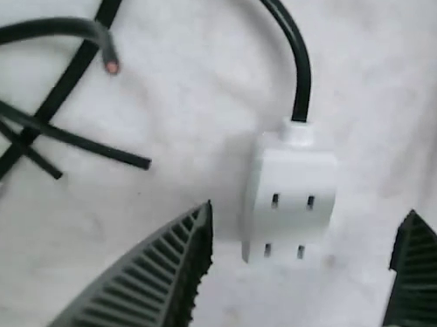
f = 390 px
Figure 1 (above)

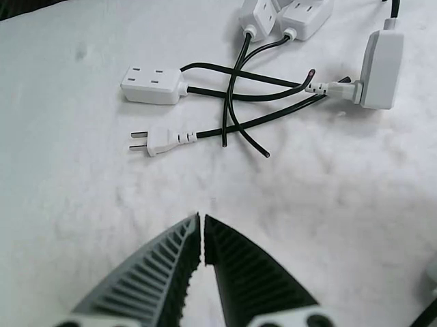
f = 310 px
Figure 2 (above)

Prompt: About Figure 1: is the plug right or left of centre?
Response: Right.

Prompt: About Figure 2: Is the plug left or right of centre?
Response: Left.

